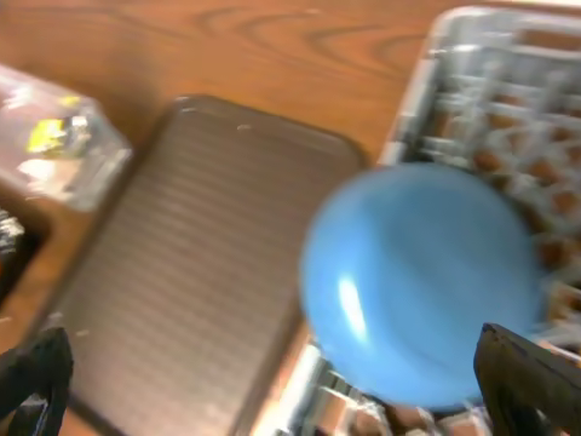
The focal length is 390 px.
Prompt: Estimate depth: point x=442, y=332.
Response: 27.5 cm

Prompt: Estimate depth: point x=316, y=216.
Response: 44.6 cm

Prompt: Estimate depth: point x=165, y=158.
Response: 52.2 cm

